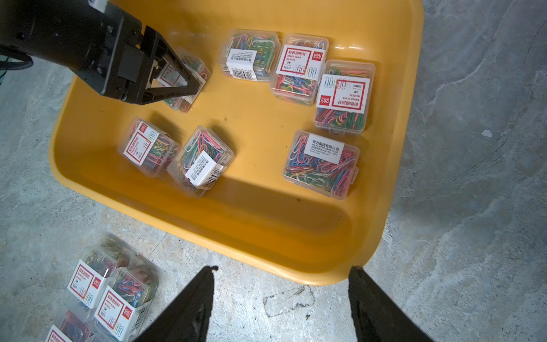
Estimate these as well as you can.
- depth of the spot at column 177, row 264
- Roughly 24.1 centimeters.
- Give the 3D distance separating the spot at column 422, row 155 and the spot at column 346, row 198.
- It's about 8.8 centimeters.
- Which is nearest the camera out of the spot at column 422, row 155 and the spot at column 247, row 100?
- The spot at column 422, row 155, it seems.
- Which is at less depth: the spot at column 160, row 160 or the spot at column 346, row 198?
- the spot at column 346, row 198
